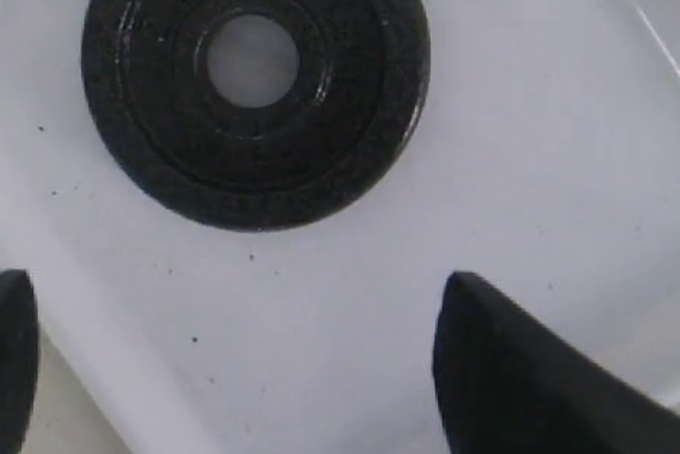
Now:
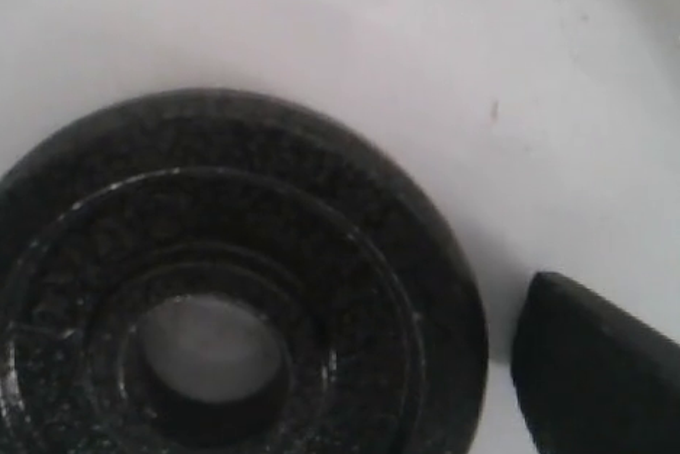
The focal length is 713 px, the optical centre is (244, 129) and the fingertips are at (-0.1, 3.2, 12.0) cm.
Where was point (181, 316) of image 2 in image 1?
[232, 46]
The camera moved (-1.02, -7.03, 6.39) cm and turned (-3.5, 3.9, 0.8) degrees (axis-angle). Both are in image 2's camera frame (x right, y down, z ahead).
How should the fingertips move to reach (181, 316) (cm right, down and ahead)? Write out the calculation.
In image 1: (232, 46)
Lens distortion: small
With the camera's turn undone = (232, 46) rotated by (3.5, -3.9, -0.8) degrees = (181, 2)
Disparity in y = 2 - 316 = -314 px
Pixels from centre = 2 - 129 = -127 px
Depth = (focal length * move down - pixels from centre * move ahead) / disparity = (713 * (-7.03) - (-127) * 6.39) / (-314) = (-5012.39 - (-811.53)) / (-314) = -4200.86 / (-314) = 13.4 cm
Right of the camera = (x - centre x) * depth / focal length = (181 - 244) * 13.4 / 713 = -1.2 cm
Down from the camera = (y - centre y) * depth / focal length = (316 - 129) * 13.4 / 713 = 3.5 cm
From the fingertips = (right, down, depth) - fingertips = (-1.2, 3.5, 13.4) - (-0.1, 3.2, 12.0) = (-1.1, 0.3, 1.4) cm
Between the fingers? maybe
